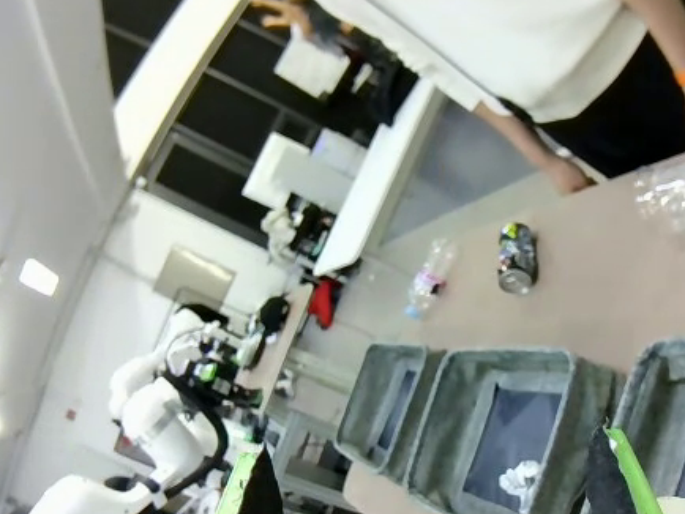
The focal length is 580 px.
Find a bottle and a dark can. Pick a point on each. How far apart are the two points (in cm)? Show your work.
Bottle: pixel (433, 276), depth ≈ 115.6 cm
Dark can: pixel (516, 264), depth ≈ 85.6 cm
Offset across the image ≈ 11.5 cm
Depth offset = 115.6 - 85.6 = 30.0 cm
Straight-line distance = sqrt(offset across the image^2 + depth offset^2) = sqrt(11.5^2 + 30.0^2) = 32.1 cm
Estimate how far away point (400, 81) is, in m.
2.610
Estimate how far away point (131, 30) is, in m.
4.407
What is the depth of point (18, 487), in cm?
470.0
